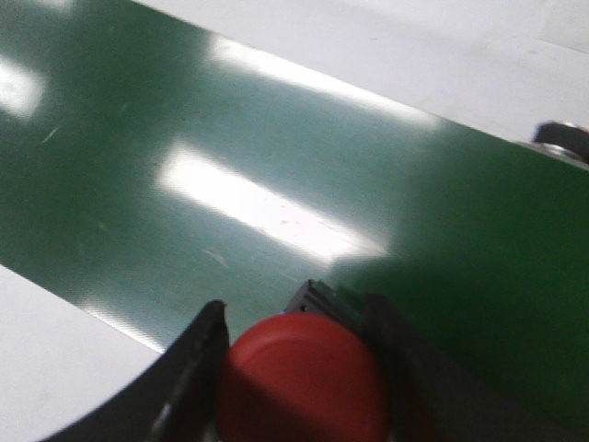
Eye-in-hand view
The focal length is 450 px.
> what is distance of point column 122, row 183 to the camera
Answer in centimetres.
Approximately 21.9 centimetres.
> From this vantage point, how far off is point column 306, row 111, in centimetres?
Approximately 20.7 centimetres.
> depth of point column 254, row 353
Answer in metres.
Approximately 0.095 metres.
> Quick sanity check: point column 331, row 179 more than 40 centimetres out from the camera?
No.
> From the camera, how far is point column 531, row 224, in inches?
Approximately 7.3 inches.
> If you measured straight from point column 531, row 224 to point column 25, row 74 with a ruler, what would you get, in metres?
Approximately 0.251 metres.
